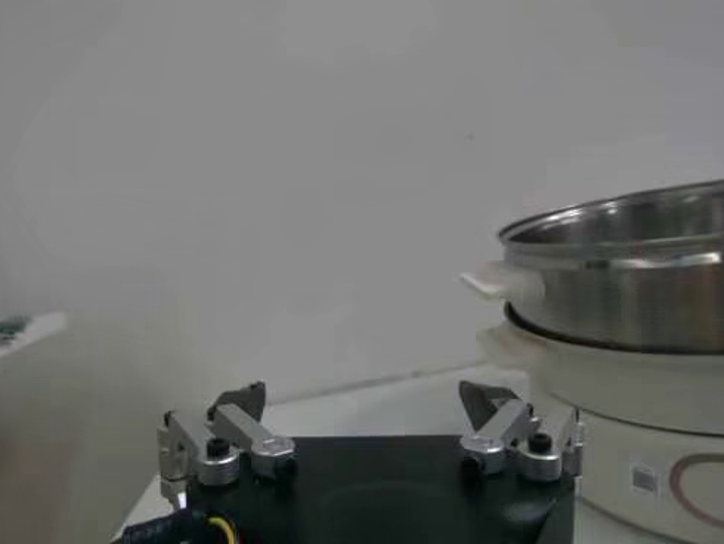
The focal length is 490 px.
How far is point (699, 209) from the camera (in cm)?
49.8
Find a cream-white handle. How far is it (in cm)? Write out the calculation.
Pixel: (503, 283)
Edges: (463, 280), (541, 280)
Size in pixels = 541 − 463 = 78 px
Actual size ≈ 6.4 cm
Depth = focal length × actual size / size in pixels = 490 × 6.4 / 78 = 40.2 cm
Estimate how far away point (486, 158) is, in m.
0.681
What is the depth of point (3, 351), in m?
0.492
